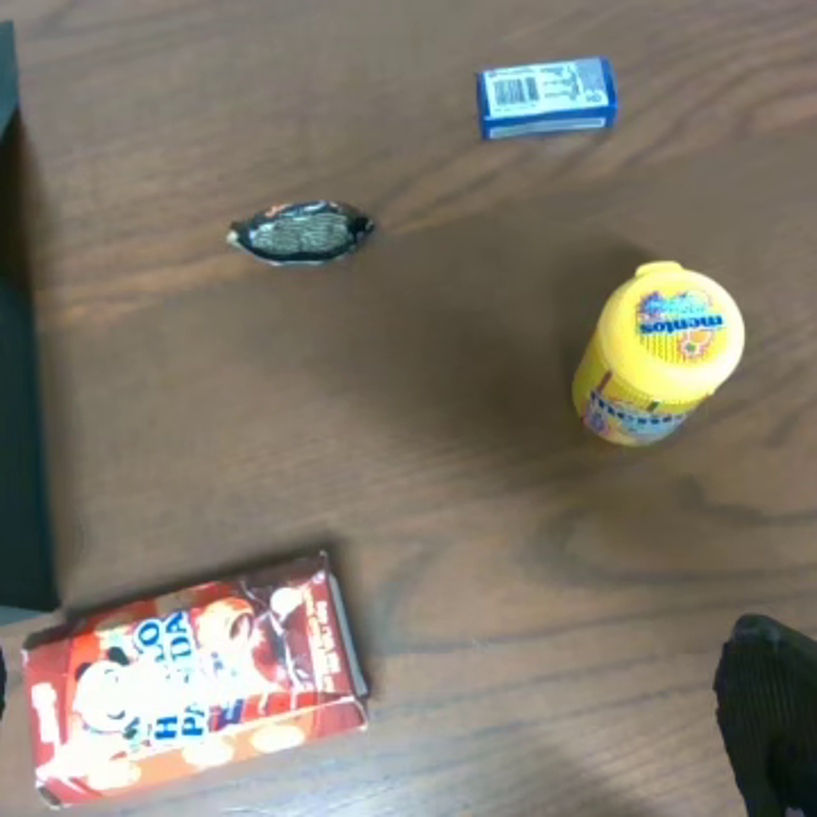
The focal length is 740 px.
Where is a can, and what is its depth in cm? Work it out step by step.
Location: (663, 352)
Edges: (604, 306), (700, 403)
Size in pixels = sqrt((700 - 604)^2 + (403 - 306)^2) = 136 px
True size ≈ 5.5 cm
Depth = focal length * true size / size in pixels = 740 * 5.5 / 136 = 29.9 cm
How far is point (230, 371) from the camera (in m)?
0.411
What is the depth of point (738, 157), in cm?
42.5
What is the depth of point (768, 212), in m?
0.411
